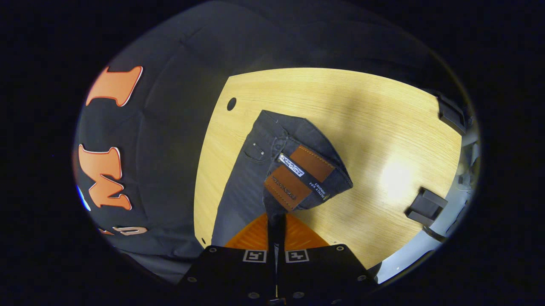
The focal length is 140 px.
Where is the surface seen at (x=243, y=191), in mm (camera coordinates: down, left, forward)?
(105, 79, 347)

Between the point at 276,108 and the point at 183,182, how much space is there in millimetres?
566

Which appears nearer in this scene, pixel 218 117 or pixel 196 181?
pixel 218 117

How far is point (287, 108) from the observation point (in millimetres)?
285

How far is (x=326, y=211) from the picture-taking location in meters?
0.215

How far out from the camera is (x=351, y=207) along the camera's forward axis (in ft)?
0.614

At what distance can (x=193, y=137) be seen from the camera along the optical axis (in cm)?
49.2

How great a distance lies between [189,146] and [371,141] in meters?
0.600

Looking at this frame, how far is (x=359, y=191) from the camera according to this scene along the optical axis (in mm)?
184

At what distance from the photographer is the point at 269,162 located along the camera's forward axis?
0.299 metres

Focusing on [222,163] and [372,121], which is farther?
[222,163]

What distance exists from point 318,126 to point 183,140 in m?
0.495

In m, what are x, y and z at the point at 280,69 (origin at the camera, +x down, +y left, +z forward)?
(-0.278, -0.019, 0.308)

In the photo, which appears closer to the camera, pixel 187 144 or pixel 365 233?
pixel 365 233

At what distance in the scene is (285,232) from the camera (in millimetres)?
94

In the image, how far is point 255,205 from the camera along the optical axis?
1.040 ft

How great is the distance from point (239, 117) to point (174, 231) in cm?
95.4

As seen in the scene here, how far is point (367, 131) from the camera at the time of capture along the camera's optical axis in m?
0.181

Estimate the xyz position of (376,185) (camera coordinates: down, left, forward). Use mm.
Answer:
(52, -162, 166)

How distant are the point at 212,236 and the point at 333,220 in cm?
57.6

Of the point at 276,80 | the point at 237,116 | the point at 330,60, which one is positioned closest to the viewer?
the point at 276,80

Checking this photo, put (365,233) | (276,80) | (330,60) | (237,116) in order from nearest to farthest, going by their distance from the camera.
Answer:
(365,233), (276,80), (237,116), (330,60)

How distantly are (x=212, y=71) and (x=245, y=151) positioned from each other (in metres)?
0.398
